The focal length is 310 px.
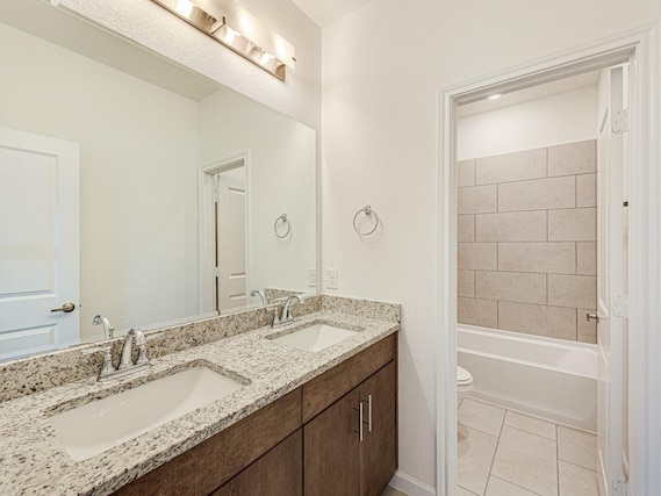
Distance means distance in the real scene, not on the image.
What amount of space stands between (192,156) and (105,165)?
0.33 metres

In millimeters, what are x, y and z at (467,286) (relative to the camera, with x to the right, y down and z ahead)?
(1372, 386, 3186)

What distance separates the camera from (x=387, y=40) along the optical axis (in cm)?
169

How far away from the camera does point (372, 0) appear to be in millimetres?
1727

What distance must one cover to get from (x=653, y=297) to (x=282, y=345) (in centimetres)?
132

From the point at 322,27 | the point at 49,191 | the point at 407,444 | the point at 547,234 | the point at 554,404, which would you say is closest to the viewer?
the point at 49,191

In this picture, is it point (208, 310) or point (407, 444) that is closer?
point (208, 310)

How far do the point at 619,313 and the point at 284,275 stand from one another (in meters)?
1.49

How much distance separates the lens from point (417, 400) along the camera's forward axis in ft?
5.23

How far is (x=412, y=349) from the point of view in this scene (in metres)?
1.61

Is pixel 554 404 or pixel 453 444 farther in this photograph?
pixel 554 404

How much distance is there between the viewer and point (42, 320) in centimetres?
91

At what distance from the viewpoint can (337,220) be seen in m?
1.87

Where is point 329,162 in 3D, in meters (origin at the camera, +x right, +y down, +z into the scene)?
(-0.01, -0.53, 1.91)

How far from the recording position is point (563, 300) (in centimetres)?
270

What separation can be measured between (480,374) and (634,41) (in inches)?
89.8

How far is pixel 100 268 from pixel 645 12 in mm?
2106

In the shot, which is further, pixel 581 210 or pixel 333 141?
pixel 581 210

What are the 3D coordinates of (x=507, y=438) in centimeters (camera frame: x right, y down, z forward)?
(115, 125, 208)

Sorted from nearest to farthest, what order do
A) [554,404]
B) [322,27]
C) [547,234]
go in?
[322,27] < [554,404] < [547,234]

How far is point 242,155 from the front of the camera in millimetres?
1518

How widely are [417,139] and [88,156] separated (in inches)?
55.5

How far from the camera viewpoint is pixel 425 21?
1572mm
